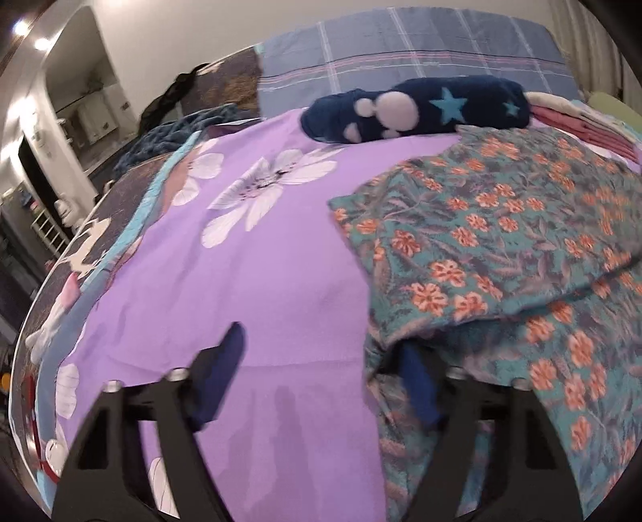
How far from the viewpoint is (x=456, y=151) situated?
0.211 metres

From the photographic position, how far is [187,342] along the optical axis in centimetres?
18.0

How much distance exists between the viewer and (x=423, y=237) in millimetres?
145

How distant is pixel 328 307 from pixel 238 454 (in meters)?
0.105

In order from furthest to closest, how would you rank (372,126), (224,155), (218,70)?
1. (218,70)
2. (224,155)
3. (372,126)

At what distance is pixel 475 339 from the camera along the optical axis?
0.323ft

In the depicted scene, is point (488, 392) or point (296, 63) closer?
point (488, 392)

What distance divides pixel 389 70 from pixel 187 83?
0.899 m

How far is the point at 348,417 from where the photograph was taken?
0.330ft

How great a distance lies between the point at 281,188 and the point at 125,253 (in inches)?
11.42

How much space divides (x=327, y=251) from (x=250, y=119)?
21.39 inches

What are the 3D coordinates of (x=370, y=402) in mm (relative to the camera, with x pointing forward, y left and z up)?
(102, -25, -67)

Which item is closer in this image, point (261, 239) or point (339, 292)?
point (339, 292)

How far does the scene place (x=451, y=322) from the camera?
9.7cm

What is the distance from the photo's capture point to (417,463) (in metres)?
0.071

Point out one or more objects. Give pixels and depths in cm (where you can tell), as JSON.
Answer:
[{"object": "blue plaid pillow", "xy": [401, 44]}, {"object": "purple floral bedsheet", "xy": [248, 257], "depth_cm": 22.5}]

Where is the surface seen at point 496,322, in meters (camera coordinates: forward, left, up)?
(0.099, -0.090, -0.031)

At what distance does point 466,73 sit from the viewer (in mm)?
580
